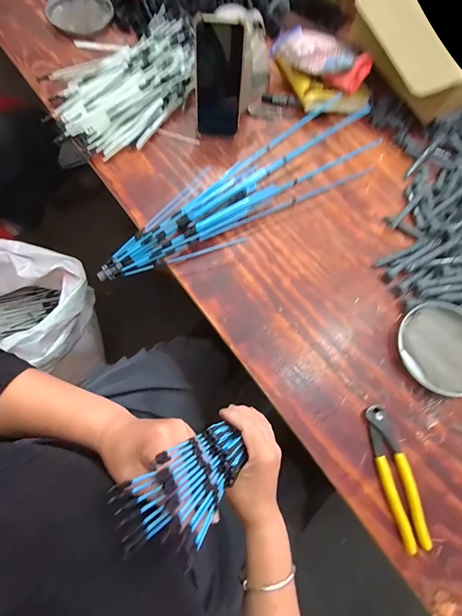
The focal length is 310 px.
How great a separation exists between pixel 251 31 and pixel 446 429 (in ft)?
2.126

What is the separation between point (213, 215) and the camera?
1.599ft

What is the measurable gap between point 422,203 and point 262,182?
0.919ft

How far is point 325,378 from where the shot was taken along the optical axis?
17.72 inches

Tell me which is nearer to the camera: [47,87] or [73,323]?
[47,87]

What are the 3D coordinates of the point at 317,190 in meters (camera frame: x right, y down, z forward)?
(0.153, -0.209, 0.557)

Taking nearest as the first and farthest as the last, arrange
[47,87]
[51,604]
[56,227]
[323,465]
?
[51,604] → [323,465] → [47,87] → [56,227]

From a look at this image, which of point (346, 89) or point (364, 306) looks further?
point (346, 89)

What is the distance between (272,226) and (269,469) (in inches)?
14.29

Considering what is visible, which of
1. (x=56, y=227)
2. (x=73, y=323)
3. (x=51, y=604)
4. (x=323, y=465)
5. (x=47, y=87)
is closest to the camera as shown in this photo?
(x=51, y=604)

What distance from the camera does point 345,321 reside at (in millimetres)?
478

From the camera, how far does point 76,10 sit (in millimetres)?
680

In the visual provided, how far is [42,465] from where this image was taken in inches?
9.64

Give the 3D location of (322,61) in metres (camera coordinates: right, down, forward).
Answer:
(0.173, -0.465, 0.593)

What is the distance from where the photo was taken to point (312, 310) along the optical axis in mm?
480

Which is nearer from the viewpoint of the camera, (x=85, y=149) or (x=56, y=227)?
(x=85, y=149)

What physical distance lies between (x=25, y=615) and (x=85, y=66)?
0.771 metres

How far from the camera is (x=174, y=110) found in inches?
23.35

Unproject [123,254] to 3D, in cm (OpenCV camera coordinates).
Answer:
(-15.4, -7.6, 45.1)

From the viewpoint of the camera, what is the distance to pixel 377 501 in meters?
0.394

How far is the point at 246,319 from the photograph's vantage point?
466 millimetres

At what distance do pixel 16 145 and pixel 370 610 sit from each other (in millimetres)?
1508

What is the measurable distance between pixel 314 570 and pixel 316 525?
125 millimetres
